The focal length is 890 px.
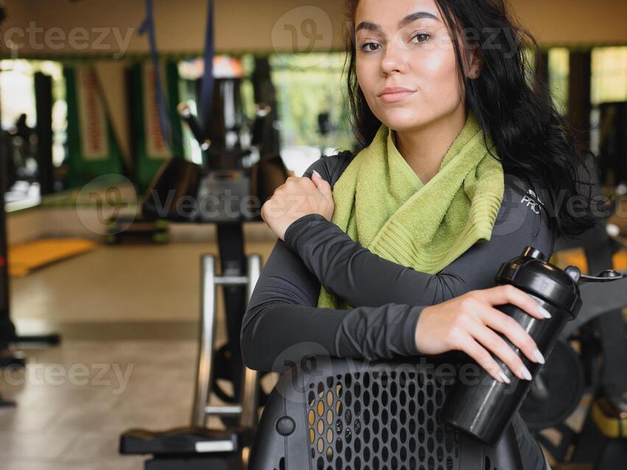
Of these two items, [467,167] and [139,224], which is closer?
[467,167]

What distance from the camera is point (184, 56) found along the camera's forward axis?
1135cm

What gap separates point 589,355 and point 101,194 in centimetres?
920

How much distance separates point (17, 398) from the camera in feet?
14.8

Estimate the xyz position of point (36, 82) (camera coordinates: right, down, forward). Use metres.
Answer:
(-2.83, -1.56, 9.21)

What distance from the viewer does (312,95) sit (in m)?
11.7

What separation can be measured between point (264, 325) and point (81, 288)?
23.2 ft

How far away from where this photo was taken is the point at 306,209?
1144mm

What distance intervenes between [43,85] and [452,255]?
8790mm

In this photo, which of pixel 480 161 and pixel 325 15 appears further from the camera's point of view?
pixel 325 15

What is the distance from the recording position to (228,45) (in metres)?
11.2

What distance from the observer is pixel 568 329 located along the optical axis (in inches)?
95.1

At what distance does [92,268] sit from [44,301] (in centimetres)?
185

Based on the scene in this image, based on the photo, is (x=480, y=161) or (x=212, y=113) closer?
(x=480, y=161)

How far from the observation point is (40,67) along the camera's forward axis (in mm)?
11315

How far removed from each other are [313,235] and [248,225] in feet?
34.0

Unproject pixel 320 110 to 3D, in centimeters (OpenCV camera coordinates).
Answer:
(9, -162, 1157)

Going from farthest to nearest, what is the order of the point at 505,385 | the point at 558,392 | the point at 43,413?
the point at 43,413, the point at 558,392, the point at 505,385

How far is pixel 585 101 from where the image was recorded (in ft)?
35.5

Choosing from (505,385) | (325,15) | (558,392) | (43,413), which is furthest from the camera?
(325,15)

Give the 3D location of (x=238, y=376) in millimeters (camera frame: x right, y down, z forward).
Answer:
(-264, 500, 3163)

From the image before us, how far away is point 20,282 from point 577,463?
20.3 ft

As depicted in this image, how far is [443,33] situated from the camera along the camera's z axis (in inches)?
41.8
